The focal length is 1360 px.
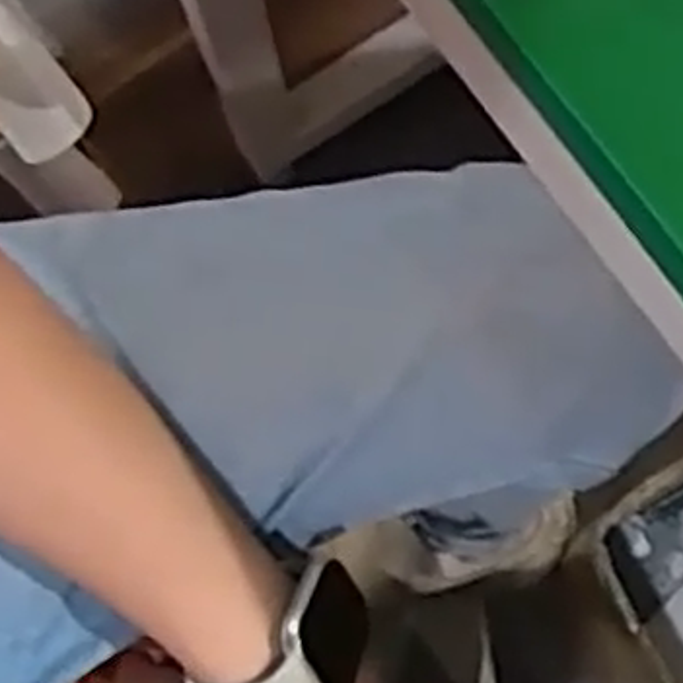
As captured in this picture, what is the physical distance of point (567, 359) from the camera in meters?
0.50

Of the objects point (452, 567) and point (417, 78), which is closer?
point (452, 567)

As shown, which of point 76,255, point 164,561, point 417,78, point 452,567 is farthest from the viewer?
point 417,78

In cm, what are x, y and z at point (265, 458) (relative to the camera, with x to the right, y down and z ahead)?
(-2.8, 4.3, 51.1)

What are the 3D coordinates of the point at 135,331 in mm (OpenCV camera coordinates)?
(-75, -4, 506)

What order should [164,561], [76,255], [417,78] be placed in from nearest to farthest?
[164,561] < [76,255] < [417,78]

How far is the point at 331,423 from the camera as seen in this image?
507 millimetres

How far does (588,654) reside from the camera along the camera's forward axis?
1021 mm

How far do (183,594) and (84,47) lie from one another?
1.608 ft

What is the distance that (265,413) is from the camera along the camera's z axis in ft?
1.66

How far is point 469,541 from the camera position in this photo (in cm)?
83.9

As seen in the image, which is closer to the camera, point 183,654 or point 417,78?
point 183,654

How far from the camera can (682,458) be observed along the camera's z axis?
861 mm

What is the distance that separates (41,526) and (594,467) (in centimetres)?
22.9

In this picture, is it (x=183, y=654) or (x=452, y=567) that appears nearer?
(x=183, y=654)

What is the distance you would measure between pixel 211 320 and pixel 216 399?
29mm

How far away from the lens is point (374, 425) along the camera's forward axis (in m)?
0.51

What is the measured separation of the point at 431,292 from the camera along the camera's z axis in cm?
49.7

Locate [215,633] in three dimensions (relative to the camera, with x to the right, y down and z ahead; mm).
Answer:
(-43, 100, 480)

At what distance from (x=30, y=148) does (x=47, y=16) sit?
0.09m

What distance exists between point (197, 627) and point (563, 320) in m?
0.17

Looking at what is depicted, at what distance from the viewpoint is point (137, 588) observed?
478mm
